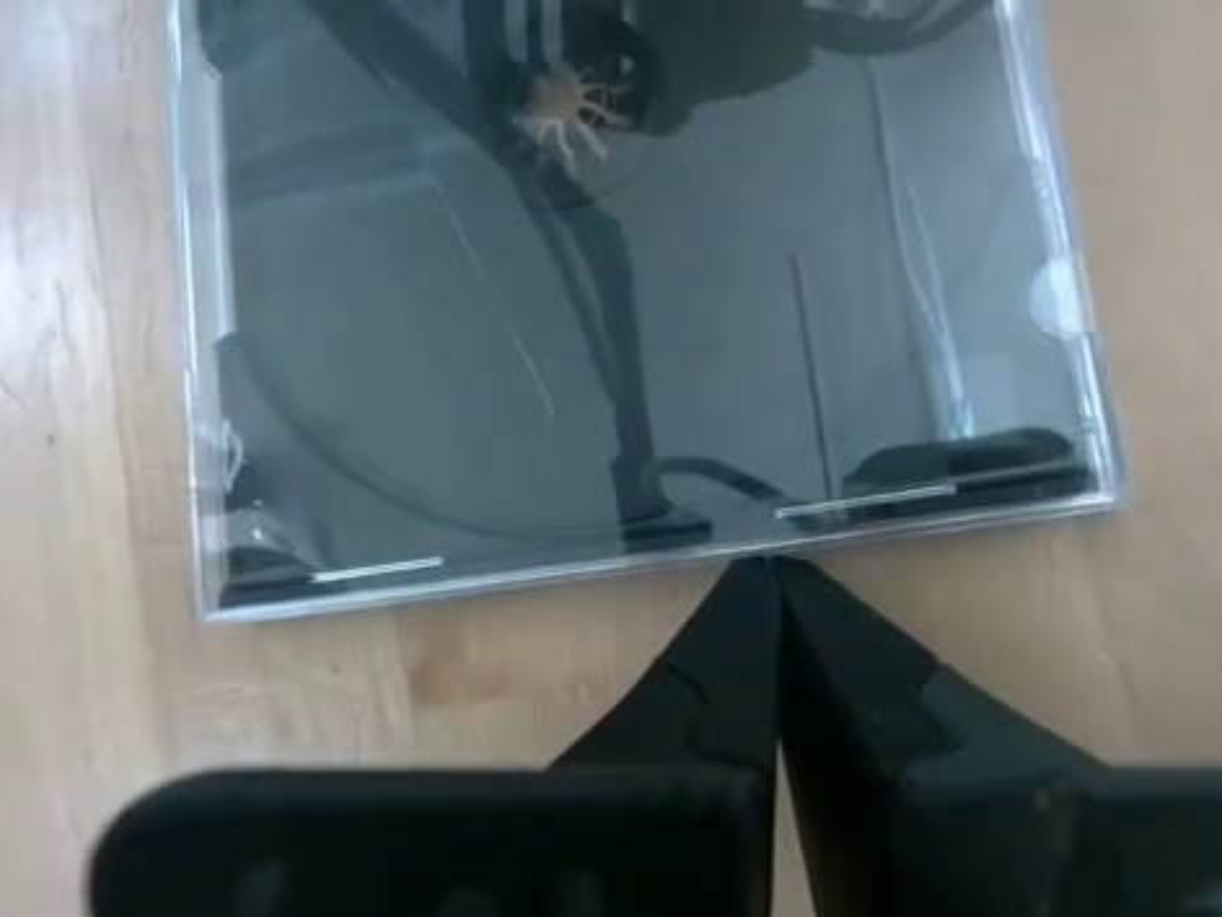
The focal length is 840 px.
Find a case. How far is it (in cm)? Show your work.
Location: (638, 301)
Endpoints: (188, 312), (1080, 265)
Size in pixels = sqrt((1080 - 188)^2 + (312 - 265)^2) = 893 px
True size: about 12.9 cm
Depth = focal length * true size / size in pixels = 840 * 12.9 / 893 = 12.1 cm
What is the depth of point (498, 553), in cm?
11.3
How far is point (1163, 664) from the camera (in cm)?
9.6
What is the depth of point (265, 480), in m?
0.123
